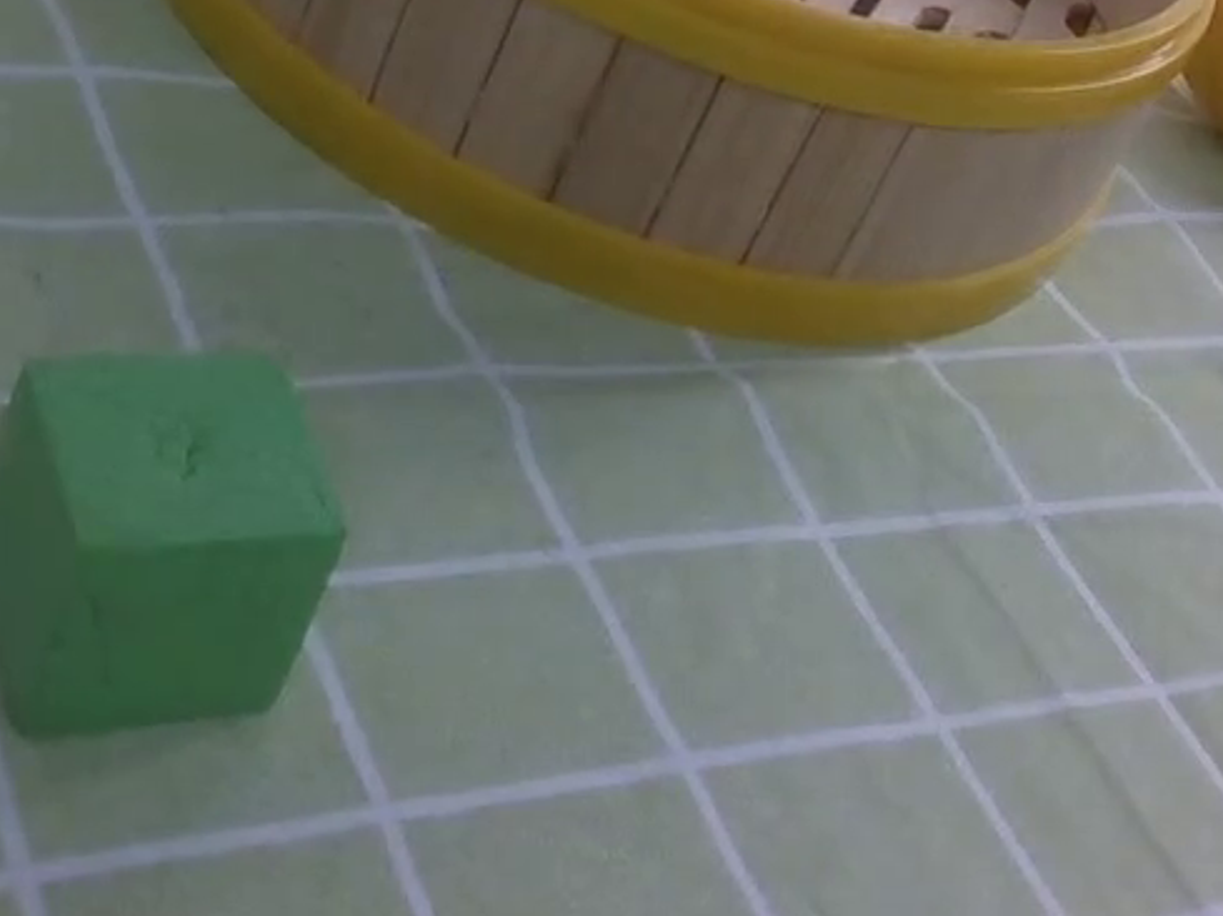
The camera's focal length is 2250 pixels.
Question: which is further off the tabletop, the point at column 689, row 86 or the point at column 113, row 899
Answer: The point at column 689, row 86.

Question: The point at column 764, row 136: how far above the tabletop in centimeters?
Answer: 4 centimetres.

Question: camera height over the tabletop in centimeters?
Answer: 23 centimetres.

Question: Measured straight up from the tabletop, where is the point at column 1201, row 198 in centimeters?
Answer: 0 centimetres.

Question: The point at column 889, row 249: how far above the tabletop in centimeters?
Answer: 2 centimetres.

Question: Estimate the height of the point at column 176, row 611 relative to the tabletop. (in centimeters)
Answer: 2 centimetres.

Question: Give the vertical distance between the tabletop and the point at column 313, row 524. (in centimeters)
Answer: 3 centimetres.

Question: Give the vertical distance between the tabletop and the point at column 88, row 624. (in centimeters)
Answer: 2 centimetres.

